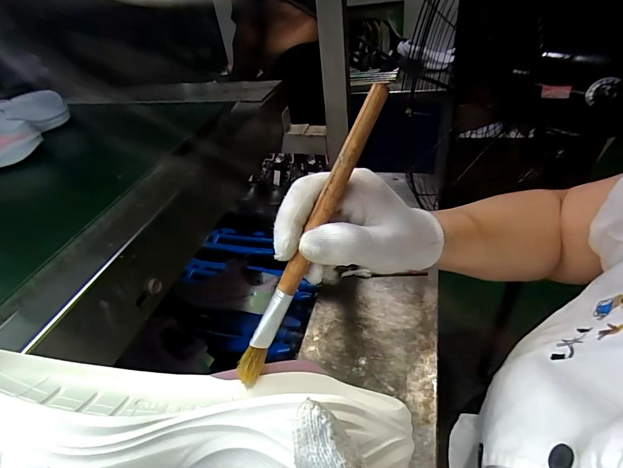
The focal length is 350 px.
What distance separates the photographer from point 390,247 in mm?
212

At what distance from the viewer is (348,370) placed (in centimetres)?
60.0

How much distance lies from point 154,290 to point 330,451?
0.26m

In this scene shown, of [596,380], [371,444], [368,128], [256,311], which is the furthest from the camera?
[256,311]

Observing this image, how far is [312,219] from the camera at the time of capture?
202 millimetres

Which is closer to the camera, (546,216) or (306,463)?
(306,463)

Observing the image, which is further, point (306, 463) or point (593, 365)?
point (593, 365)

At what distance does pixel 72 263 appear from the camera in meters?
0.31

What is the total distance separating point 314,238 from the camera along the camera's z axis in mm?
192

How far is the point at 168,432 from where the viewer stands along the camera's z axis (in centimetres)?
15.1

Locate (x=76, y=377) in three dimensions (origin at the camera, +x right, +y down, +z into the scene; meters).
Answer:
(-0.135, 0.082, 0.203)

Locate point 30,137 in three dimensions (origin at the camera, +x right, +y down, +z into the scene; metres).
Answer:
(-0.385, -0.132, 0.486)

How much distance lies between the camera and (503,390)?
270mm

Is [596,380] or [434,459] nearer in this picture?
[596,380]

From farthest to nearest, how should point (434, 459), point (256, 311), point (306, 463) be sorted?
point (256, 311)
point (434, 459)
point (306, 463)

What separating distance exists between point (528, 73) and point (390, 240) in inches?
26.72

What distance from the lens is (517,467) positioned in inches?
8.88

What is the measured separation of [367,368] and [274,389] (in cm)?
41.1

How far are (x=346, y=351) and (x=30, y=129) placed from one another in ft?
1.95

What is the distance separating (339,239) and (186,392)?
0.435 ft

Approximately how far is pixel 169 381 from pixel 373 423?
0.13m

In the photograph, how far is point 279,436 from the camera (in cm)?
16.4

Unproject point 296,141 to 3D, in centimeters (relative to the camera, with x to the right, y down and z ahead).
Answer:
(-2.8, -17.0, 65.4)
